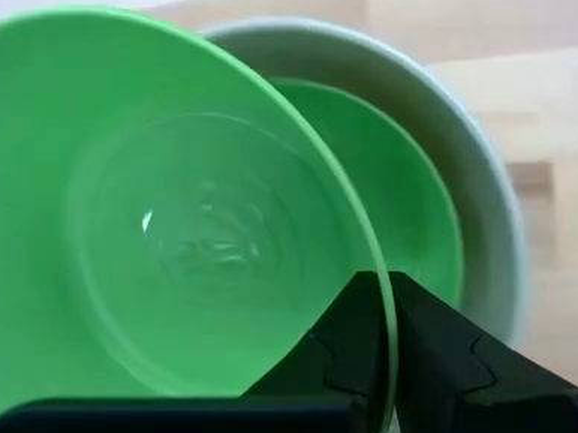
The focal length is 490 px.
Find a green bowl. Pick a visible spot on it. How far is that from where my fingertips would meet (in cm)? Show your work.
Where the fingertips would meet: pixel (392, 299), depth: about 10.9 cm
Green bowl: pixel (394, 176), depth: about 15.4 cm
Forward = object depth - fingertip depth = 15.4 - 10.9 = 4.5 cm
Right of the fingertips: about 0.5 cm
Down from the fingertips: about -3.1 cm
Total distance = sqrt(forward^2 + right^2 + down^2) = sqrt(4.5^2 + 0.5^2 + (-3.1)^2) = 5.5 cm
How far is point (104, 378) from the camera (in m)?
0.14
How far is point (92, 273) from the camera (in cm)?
14.2
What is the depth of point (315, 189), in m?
0.12
